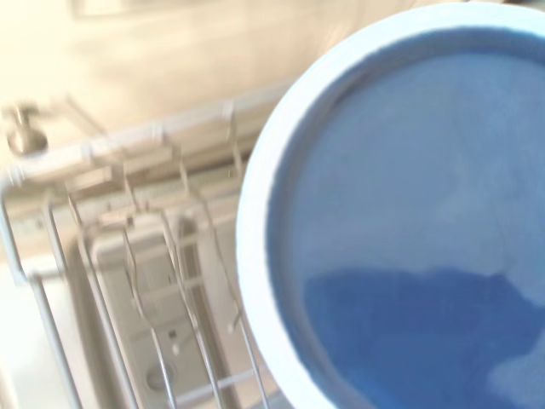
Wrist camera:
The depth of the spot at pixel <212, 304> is 640 mm.
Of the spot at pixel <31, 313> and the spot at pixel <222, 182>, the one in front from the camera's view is the spot at pixel <31, 313>.
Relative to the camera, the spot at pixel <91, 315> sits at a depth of 581 mm.
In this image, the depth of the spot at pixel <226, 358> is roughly 638 mm.
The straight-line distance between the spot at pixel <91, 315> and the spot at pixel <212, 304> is 141 mm.
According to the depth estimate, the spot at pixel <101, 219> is 606 mm from the camera.
